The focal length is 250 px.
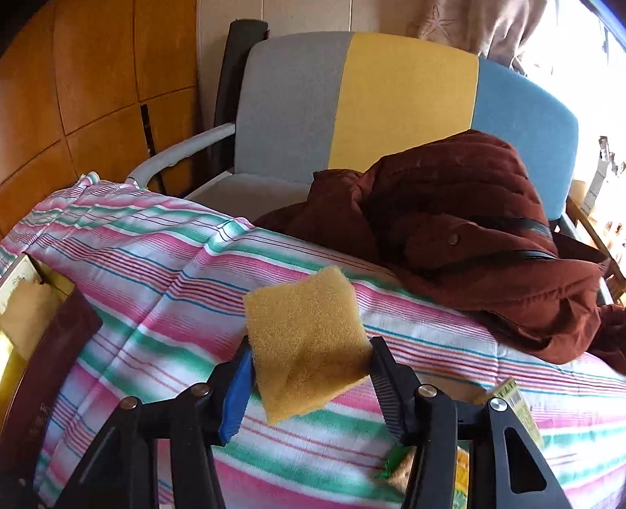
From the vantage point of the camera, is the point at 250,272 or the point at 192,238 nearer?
the point at 250,272

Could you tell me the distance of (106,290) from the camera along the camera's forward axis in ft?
0.690

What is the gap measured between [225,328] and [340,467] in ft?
0.440

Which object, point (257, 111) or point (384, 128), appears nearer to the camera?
point (384, 128)

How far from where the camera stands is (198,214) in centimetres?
31.5

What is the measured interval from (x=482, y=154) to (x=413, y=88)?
487mm

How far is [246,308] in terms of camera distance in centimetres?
11.9

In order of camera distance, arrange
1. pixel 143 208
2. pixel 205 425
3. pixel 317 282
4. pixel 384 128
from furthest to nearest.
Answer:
pixel 384 128
pixel 143 208
pixel 317 282
pixel 205 425

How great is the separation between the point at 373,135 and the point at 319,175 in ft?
0.971

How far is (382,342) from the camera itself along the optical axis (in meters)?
0.107

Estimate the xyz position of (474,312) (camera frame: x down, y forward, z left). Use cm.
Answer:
(5.6, 21.3, -16.3)

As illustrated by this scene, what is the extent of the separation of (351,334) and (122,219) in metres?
0.375

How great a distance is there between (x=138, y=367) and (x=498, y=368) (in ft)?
1.017

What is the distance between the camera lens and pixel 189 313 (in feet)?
0.649

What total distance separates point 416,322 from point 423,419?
15.6 cm

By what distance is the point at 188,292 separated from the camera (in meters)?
0.220

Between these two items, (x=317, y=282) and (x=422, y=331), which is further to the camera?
(x=422, y=331)

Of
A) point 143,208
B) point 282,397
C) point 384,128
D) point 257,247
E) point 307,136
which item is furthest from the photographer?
point 307,136

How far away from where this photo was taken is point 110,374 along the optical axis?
143mm

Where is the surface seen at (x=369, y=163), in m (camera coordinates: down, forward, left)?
(-0.264, 0.685, -0.161)

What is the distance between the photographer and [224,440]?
0.186ft

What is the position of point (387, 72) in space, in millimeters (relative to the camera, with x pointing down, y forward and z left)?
(-514, 549, -205)

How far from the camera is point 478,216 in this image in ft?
0.634
